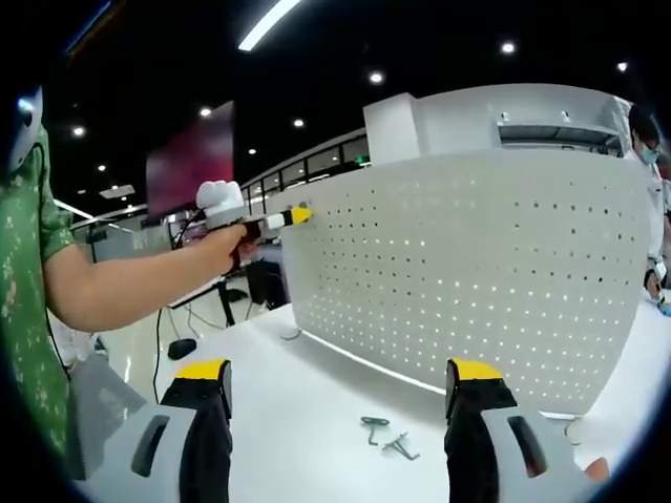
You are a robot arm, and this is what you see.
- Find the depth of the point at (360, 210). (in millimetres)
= 353
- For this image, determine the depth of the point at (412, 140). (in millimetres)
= 2294
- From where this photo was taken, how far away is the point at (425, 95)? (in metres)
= 2.197
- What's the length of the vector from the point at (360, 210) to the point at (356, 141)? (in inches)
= 153.7
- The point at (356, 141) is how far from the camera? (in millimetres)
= 3710
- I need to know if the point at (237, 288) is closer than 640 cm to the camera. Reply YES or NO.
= YES.
